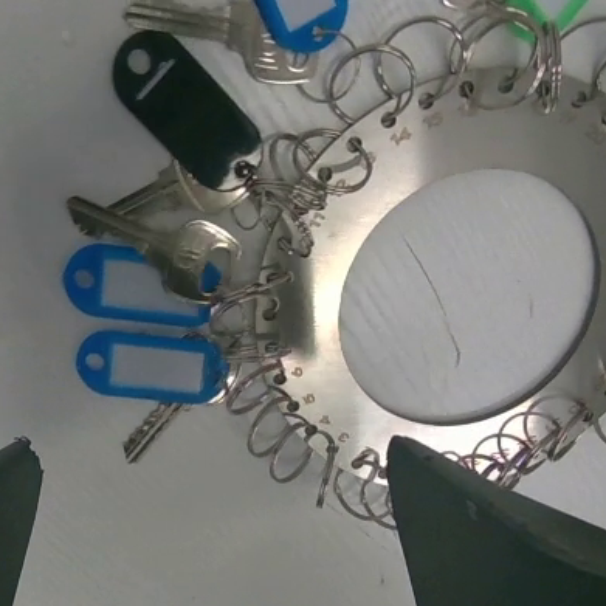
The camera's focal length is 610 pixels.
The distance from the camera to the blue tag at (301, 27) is 15.8 centimetres.
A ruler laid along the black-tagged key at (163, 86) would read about 4.7 centimetres.
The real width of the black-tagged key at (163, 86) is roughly 2.2 centimetres.
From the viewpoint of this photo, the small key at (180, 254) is 18.0 centimetres away.
